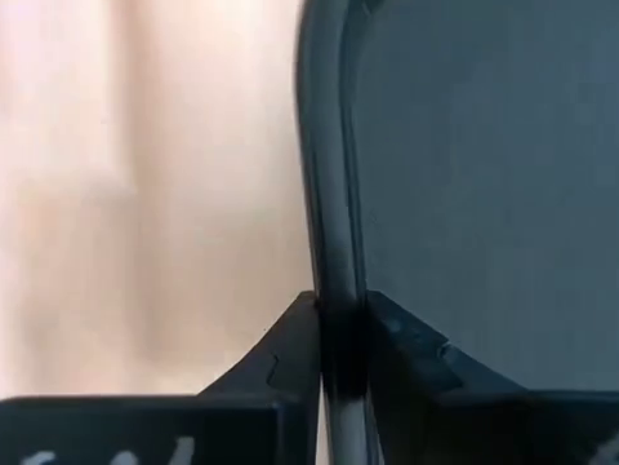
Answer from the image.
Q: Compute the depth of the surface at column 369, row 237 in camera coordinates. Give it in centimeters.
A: Close to 13.9cm.
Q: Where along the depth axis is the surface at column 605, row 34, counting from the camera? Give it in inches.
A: The surface at column 605, row 34 sits about 5.7in away.
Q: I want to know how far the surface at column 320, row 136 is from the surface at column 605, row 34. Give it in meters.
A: Straight line: 0.119m.
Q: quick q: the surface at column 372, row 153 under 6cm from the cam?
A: No.
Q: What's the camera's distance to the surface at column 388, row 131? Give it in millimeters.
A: Maybe 139mm.
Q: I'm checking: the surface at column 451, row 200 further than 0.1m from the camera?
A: Yes.
